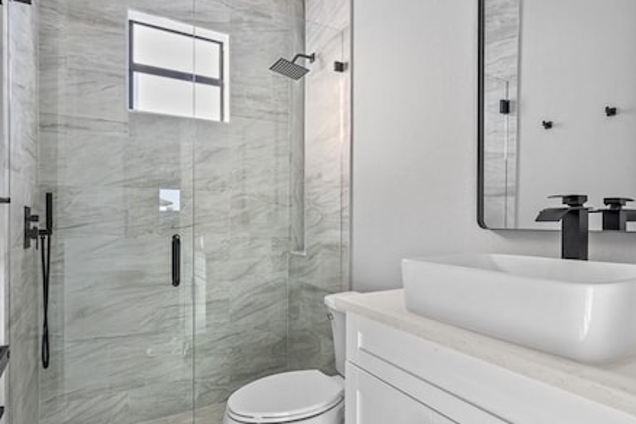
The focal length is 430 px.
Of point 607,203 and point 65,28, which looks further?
point 65,28

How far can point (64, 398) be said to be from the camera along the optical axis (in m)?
1.88

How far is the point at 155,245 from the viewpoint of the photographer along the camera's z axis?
6.75 feet

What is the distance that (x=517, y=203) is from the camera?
51.0 inches

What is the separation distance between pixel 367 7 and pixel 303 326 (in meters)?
1.66

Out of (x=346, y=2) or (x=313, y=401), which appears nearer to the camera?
(x=313, y=401)

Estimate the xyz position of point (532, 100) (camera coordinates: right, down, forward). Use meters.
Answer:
(0.64, -0.33, 1.27)

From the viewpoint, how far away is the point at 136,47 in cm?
206

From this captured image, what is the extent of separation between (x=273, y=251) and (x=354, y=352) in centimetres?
125

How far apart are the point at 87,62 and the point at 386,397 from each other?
190 cm

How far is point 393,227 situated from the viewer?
182cm

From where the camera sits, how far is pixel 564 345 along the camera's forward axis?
2.21ft

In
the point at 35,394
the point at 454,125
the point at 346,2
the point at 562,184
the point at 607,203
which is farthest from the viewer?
the point at 346,2

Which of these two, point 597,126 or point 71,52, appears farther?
point 71,52

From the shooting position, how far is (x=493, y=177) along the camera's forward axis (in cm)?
137

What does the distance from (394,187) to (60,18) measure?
5.43ft

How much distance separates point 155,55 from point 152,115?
294 mm

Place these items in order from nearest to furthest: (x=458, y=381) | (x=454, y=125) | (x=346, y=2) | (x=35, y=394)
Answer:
(x=458, y=381), (x=454, y=125), (x=35, y=394), (x=346, y=2)

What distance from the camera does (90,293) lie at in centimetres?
193

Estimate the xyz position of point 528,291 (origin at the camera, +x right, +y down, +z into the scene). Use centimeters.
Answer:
(36, 14, 73)

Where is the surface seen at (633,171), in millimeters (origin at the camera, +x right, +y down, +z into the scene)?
(764, -97, 1024)

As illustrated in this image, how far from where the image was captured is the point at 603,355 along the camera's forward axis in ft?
2.14

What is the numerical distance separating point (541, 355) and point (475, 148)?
89 centimetres
